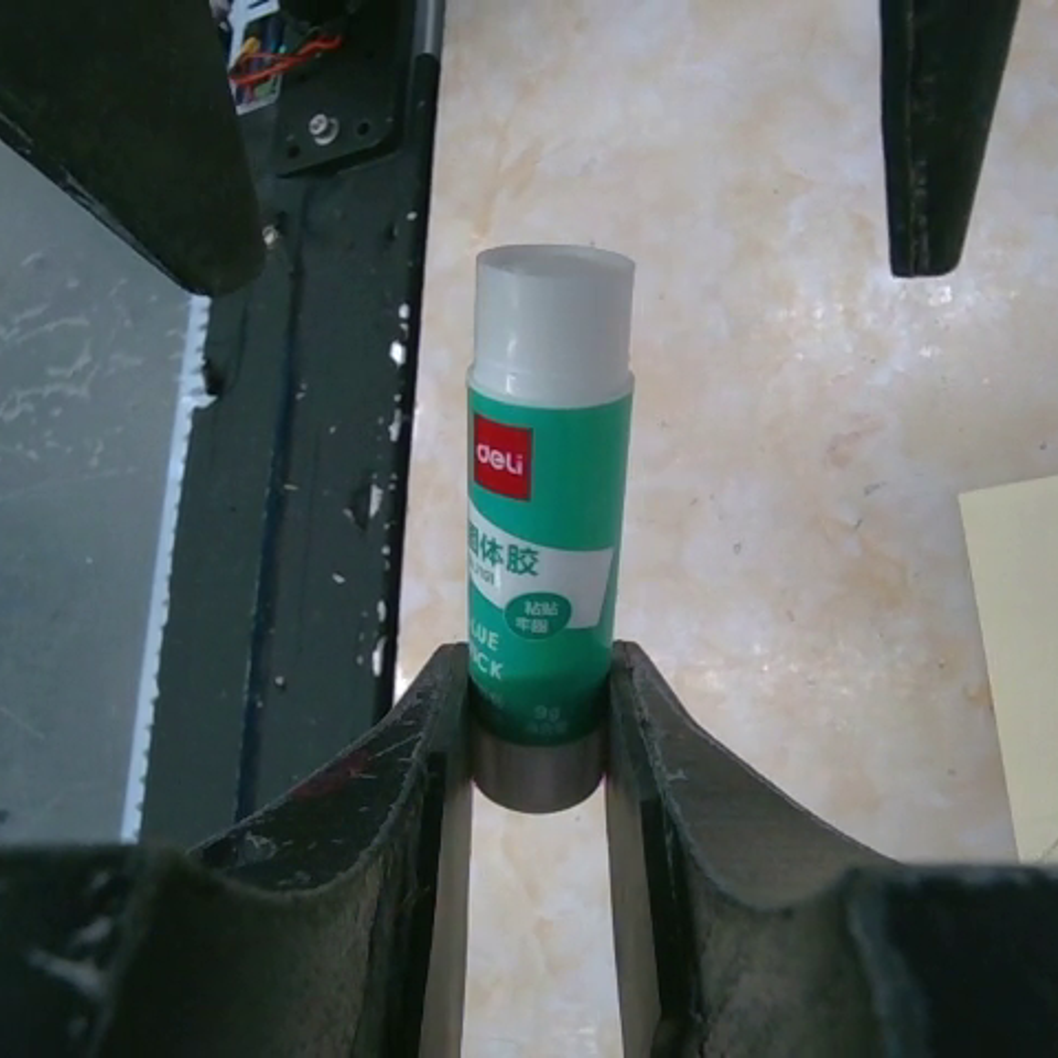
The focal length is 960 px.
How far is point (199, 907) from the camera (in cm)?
4.0
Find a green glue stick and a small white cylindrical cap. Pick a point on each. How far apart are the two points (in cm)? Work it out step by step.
Green glue stick: pixel (547, 375), depth: about 10.2 cm
Small white cylindrical cap: pixel (554, 296), depth: about 9.9 cm
Difference in the image plane: about 0.8 cm
Depth difference = 10.2 - 9.9 = 0.3 cm
Distance = sqrt(difference in the image plane^2 + depth difference^2) = sqrt(0.8^2 + 0.3^2) = 0.9 cm
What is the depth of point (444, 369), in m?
0.38
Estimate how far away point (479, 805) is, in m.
0.33
